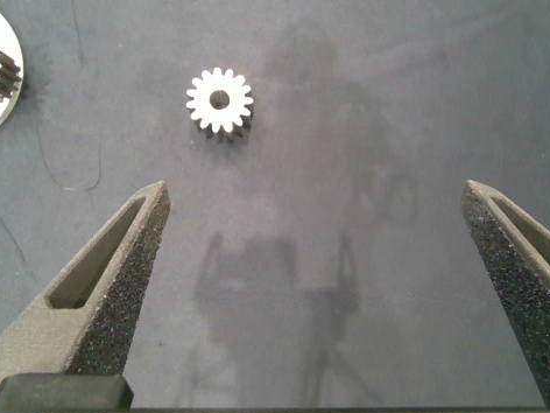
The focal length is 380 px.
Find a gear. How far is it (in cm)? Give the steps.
Position in the image: (219, 103)
Endpoints: (219, 68), (219, 132)
Size in pixels = 132 - 68 = 64 px
Physical size ≈ 4.9 cm
Depth = focal length · physical size / size in pixels = 380 · 4.9 / 64 = 29.1 cm
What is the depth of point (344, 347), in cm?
31.3
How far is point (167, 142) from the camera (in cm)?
31.2
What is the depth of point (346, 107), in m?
0.324
